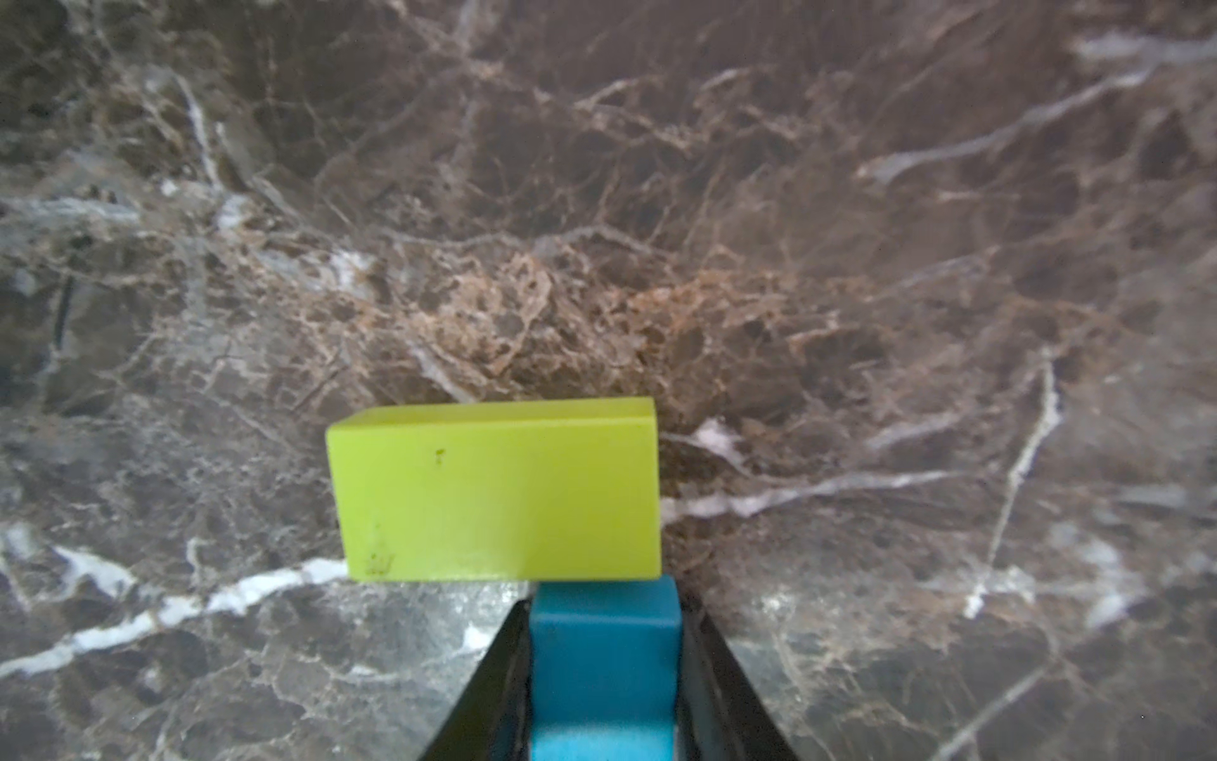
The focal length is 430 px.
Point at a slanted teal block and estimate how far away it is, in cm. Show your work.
Pixel: (606, 627)
Opposite edges: (532, 668), (677, 668)
Size in the image = 677 - 532 = 145 px
Actual size ≈ 2.7 cm
Distance = focal length · actual size / size in the image = 430 · 2.7 / 145 = 8.0 cm
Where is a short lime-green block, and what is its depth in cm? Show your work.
Pixel: (492, 489)
Opposite edges: (336, 498), (658, 487)
Size in the image = √((658 - 336)² + (498 - 487)²) = 322 px
Actual size ≈ 6.0 cm
Distance = focal length · actual size / size in the image = 430 · 6.0 / 322 = 8.0 cm
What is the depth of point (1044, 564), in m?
0.089
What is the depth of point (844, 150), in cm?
7.8
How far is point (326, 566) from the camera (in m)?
0.101
